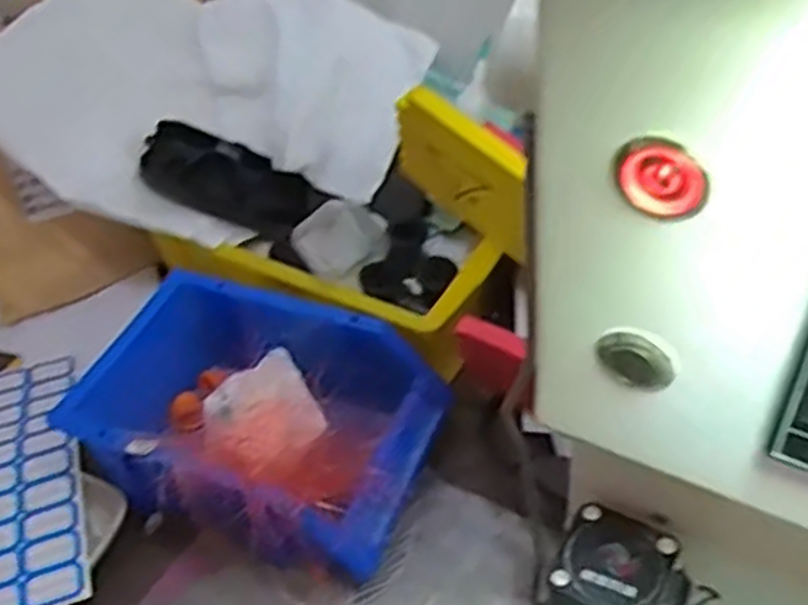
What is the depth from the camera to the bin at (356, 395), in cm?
46.3
